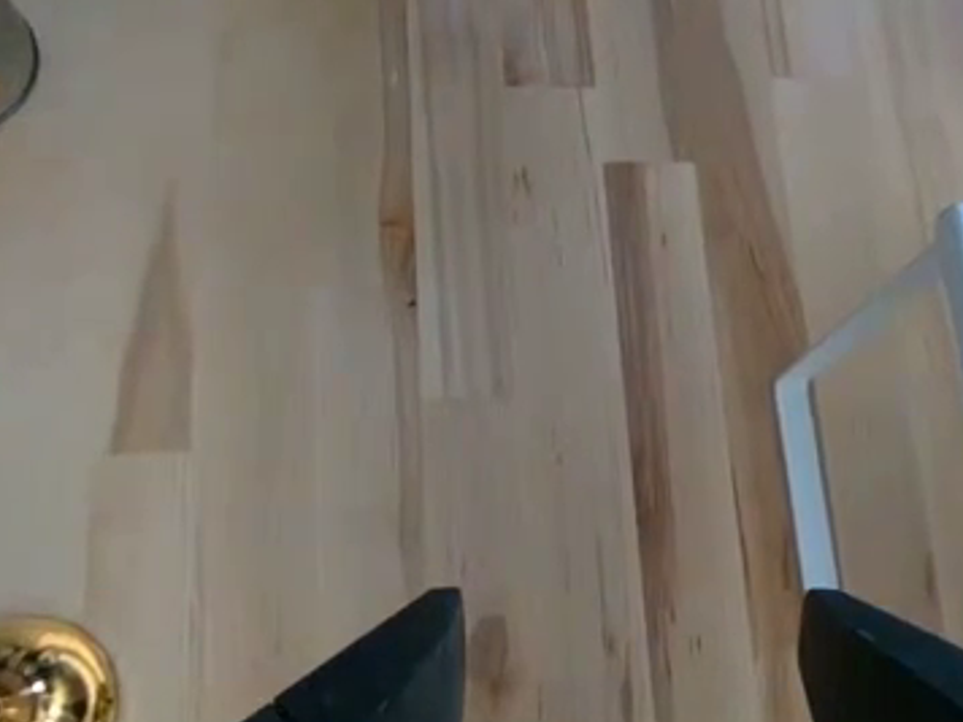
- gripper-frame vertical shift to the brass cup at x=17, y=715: down 136 mm
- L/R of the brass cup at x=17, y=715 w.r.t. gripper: left
